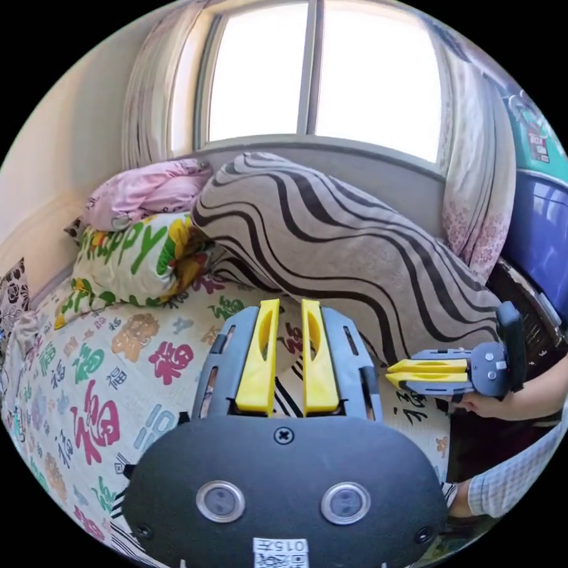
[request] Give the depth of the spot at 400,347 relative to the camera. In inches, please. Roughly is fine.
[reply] Approx. 11 inches
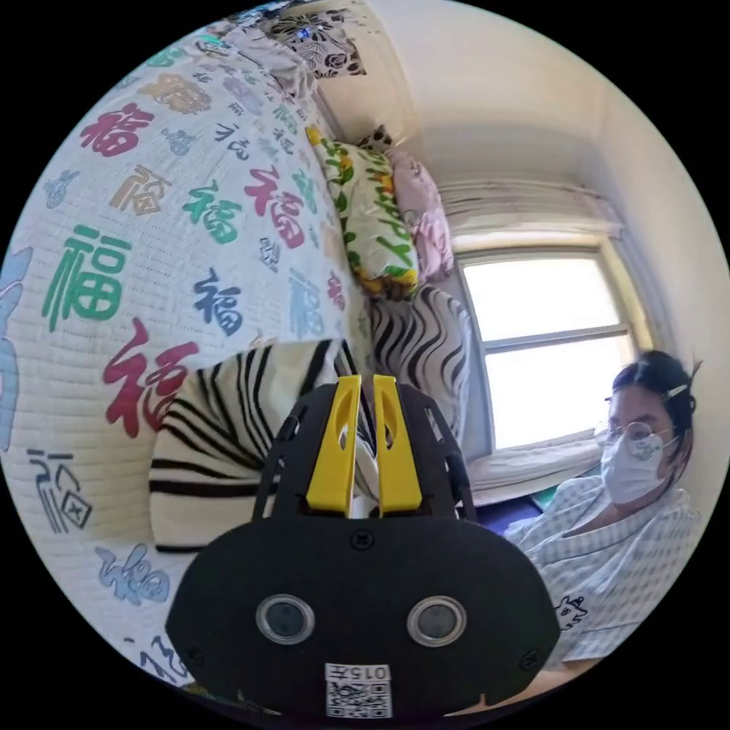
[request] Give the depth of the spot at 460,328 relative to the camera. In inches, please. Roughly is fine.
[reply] Approx. 35 inches
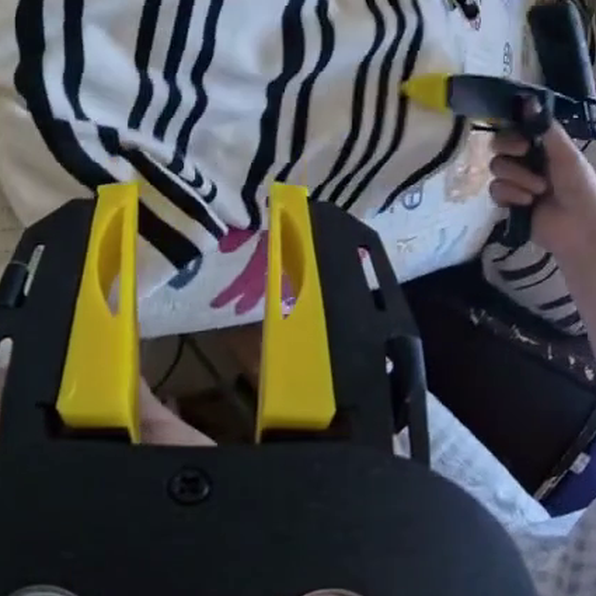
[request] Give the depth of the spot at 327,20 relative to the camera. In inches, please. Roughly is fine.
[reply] Approx. 9 inches
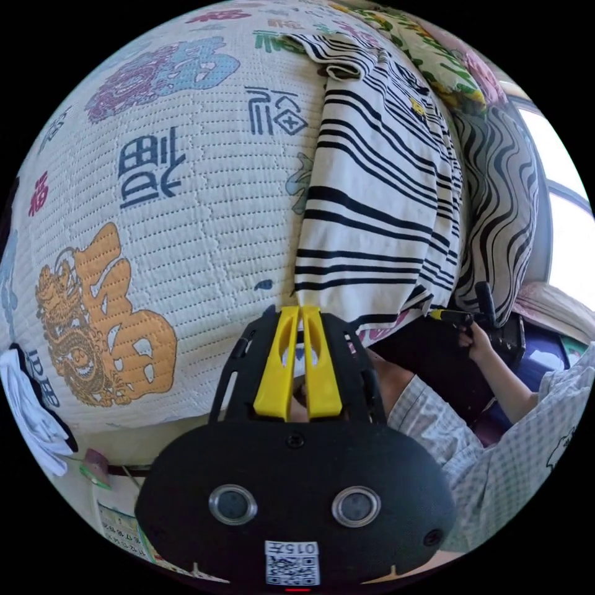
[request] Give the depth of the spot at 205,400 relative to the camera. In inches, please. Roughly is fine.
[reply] Approx. 6 inches
